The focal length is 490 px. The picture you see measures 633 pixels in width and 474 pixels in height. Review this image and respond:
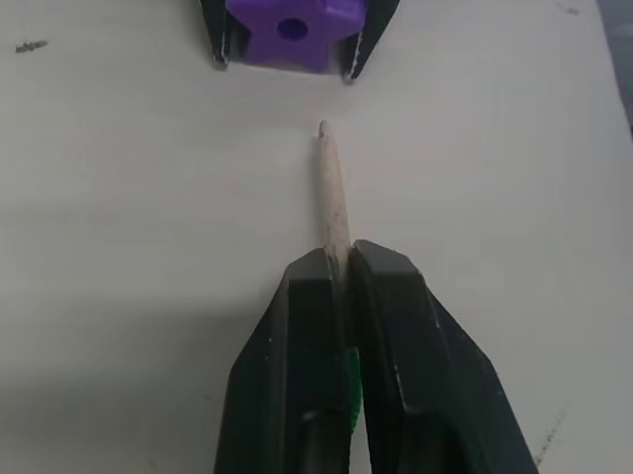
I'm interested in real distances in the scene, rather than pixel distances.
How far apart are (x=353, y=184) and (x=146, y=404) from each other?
2.43 inches

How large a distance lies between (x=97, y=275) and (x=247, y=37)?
65 mm

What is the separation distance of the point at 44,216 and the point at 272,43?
0.208ft

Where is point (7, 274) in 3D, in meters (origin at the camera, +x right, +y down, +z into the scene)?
(-0.062, 0.008, 0.094)

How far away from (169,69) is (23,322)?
64 millimetres

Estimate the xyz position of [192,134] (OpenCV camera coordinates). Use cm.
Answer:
(-2.8, -2.3, 10.8)

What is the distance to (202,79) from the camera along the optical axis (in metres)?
0.113

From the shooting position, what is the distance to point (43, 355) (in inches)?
3.57

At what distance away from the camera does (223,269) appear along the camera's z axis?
0.100 metres

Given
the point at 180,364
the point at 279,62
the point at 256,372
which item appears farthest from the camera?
the point at 279,62

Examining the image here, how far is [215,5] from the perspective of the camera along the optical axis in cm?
10.8

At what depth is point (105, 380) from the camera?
91 millimetres

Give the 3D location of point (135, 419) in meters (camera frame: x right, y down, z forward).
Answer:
(-0.033, 0.034, 0.089)

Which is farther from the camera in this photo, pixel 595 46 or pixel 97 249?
pixel 595 46

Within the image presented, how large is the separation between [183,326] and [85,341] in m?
0.019

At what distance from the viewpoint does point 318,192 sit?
108 millimetres

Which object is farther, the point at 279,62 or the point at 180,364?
the point at 279,62

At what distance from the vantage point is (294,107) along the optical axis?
115 mm

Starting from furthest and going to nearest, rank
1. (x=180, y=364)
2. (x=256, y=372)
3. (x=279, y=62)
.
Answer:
1. (x=279, y=62)
2. (x=180, y=364)
3. (x=256, y=372)

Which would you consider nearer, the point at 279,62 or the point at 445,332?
the point at 445,332

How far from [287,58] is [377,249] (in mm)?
55

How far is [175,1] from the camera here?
4.68 inches

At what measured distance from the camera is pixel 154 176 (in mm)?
104
